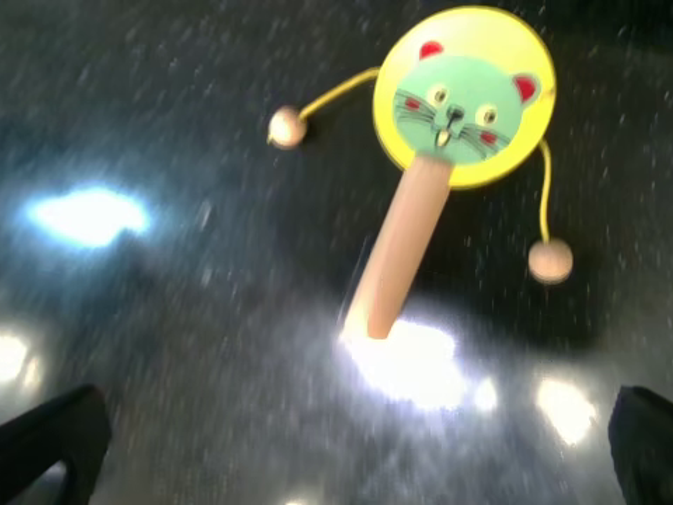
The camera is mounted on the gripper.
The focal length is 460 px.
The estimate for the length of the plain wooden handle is 5.7 centimeters.
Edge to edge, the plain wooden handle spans 1.4 centimeters.
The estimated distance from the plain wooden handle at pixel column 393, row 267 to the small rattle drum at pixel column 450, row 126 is 4.4 centimeters.
